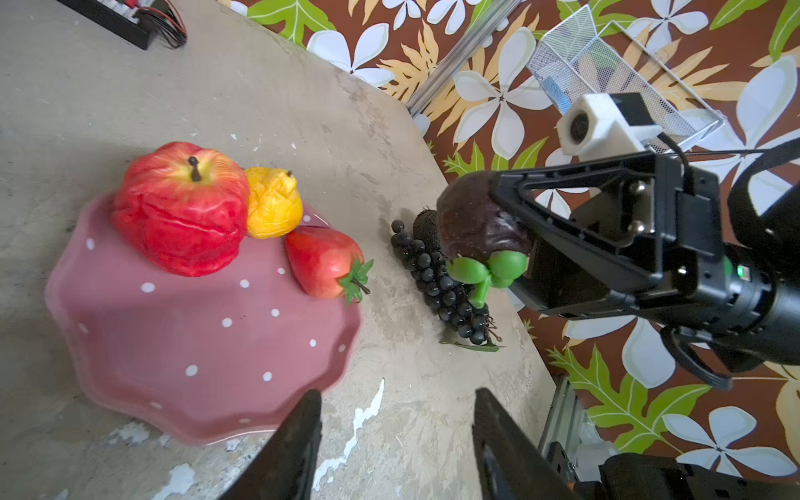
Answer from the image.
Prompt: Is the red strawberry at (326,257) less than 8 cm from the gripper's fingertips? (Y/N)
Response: N.

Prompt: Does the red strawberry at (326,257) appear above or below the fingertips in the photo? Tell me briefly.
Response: In the photo, the red strawberry at (326,257) is above the fingertips.

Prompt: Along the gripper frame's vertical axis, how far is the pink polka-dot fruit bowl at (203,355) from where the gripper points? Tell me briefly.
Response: Move the gripper 5.1 cm down.

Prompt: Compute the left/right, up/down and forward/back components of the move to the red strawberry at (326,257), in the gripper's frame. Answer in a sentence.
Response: The gripper should go 5.8 cm left, 2.2 cm down and 13.7 cm forward.

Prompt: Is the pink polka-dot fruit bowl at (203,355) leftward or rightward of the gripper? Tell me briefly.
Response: I'm going with left.

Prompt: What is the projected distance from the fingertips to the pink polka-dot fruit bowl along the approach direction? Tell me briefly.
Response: I'd say 6.9 cm.

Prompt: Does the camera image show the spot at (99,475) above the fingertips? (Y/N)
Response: N.

